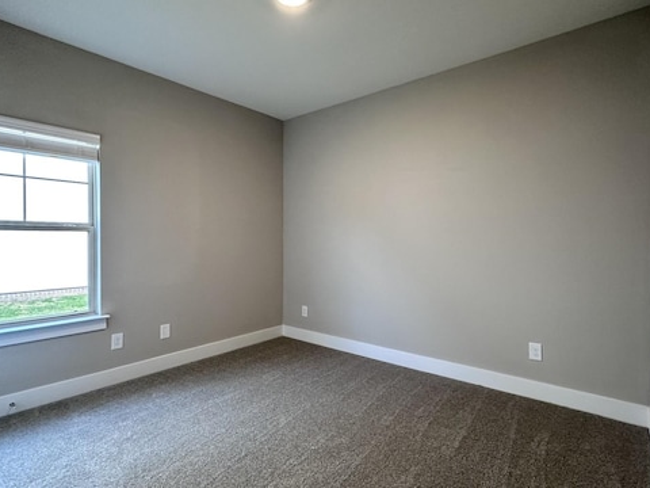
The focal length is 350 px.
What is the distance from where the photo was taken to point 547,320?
2.44 metres

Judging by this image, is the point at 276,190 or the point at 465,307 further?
the point at 276,190

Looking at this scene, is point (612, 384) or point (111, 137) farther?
point (111, 137)

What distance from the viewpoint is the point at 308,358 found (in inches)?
136

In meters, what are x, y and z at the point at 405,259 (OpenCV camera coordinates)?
(0.76, 0.15, 3.21)

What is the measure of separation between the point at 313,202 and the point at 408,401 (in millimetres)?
2291

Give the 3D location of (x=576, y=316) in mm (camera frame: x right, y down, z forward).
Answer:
(1750, 504, 2328)

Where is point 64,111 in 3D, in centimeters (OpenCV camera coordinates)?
(-191, -97, 267)

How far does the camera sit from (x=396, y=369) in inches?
124

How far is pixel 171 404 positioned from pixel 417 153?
282 cm

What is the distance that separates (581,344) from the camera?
231cm

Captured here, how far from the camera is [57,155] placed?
266 centimetres

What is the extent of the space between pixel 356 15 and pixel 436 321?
2418mm

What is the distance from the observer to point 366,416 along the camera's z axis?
233 cm

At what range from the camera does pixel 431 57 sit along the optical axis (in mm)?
2705

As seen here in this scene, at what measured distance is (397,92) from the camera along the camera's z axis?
3236mm

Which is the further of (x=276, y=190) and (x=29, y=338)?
(x=276, y=190)

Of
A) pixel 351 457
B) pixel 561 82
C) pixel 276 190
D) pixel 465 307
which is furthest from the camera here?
pixel 276 190

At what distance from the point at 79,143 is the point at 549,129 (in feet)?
11.4

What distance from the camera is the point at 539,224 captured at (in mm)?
2468

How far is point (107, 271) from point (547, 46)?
3.75 meters

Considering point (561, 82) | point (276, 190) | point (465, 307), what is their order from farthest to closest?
1. point (276, 190)
2. point (465, 307)
3. point (561, 82)

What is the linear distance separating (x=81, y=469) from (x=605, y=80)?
12.5 ft
